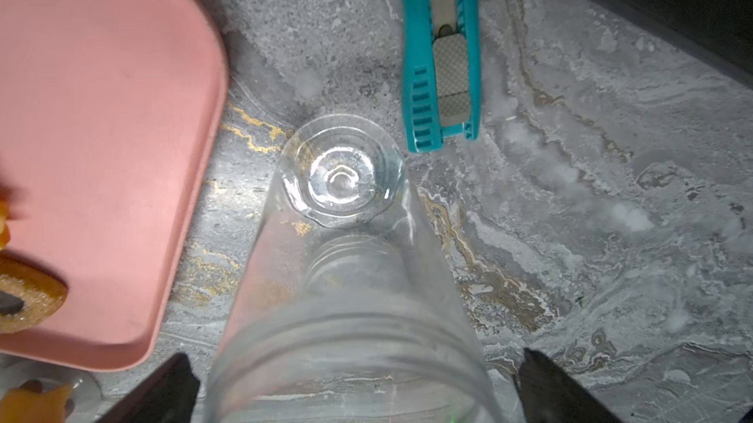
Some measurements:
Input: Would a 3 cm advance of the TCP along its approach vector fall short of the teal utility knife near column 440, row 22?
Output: Yep.
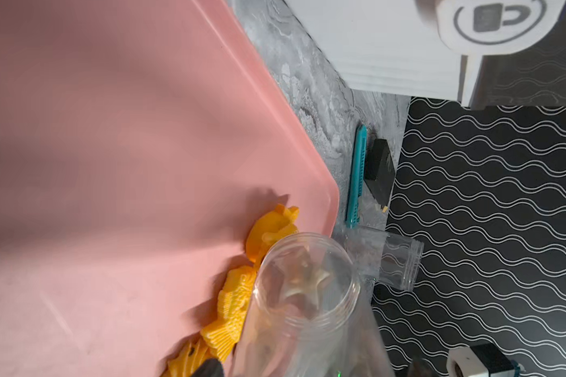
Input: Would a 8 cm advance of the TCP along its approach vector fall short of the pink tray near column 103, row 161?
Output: Nope.
